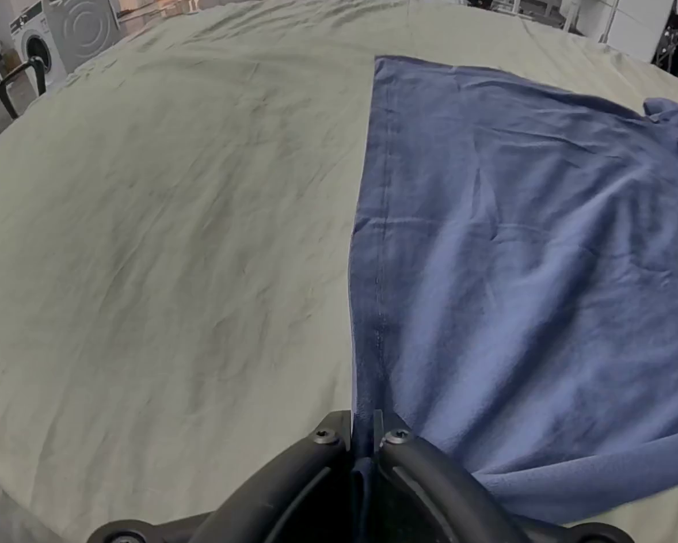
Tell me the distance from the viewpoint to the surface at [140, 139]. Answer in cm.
About 29 cm from the camera.
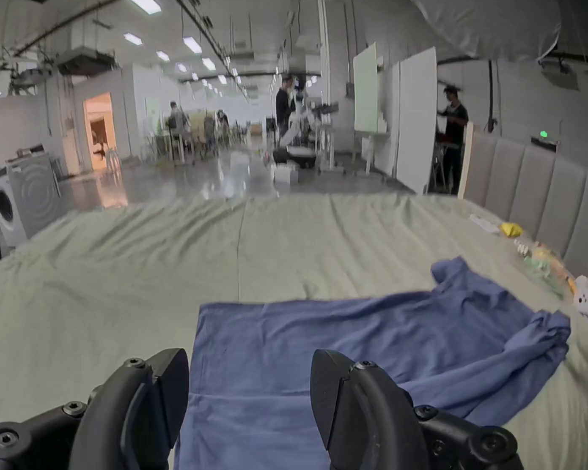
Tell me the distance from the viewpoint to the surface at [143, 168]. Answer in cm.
About 478 cm from the camera.
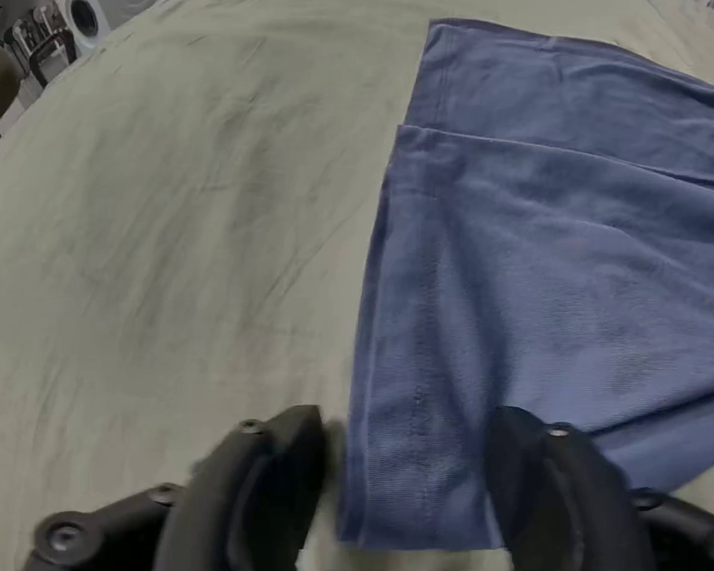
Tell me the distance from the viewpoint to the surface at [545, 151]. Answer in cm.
About 14 cm from the camera.
